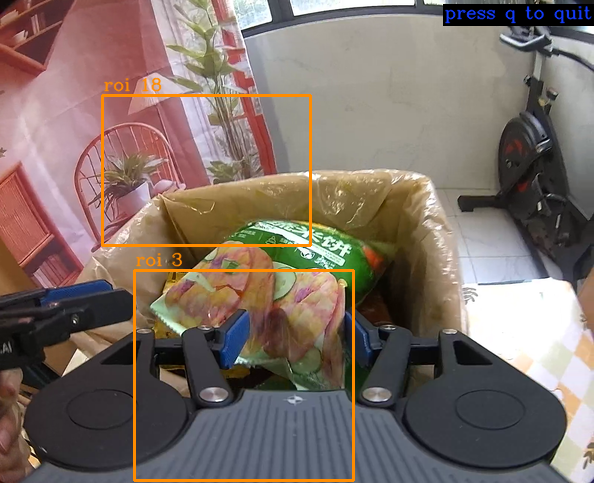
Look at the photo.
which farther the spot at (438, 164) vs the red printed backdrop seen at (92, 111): the spot at (438, 164)
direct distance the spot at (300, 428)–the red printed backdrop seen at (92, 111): 1040 millimetres
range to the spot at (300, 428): 46 millimetres
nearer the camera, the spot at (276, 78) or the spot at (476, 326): the spot at (476, 326)
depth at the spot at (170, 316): 162 millimetres
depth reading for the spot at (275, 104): 1351 millimetres
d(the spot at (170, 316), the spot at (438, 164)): 1537 millimetres
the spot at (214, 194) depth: 282 millimetres
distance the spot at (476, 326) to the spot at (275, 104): 1399 millimetres
